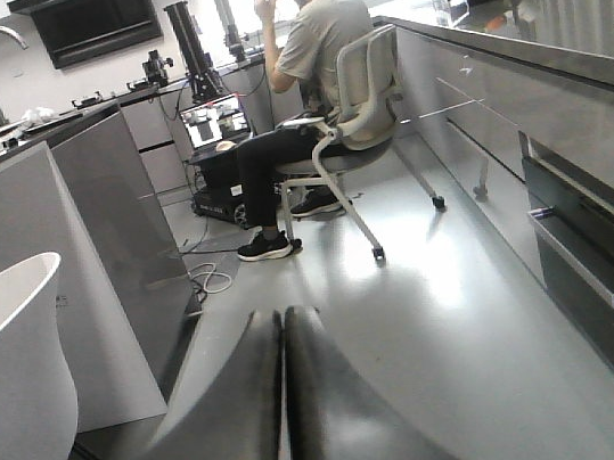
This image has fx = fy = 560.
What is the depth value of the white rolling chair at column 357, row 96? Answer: Around 2.2 metres.
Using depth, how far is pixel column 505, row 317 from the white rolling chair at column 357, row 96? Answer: Around 1.0 metres.
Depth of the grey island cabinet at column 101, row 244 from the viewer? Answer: Around 1.7 metres.
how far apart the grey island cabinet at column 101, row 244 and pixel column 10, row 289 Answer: Around 0.6 metres.
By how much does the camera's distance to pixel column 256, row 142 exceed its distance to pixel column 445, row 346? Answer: Around 0.9 metres.
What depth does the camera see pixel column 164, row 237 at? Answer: Around 2.2 metres.
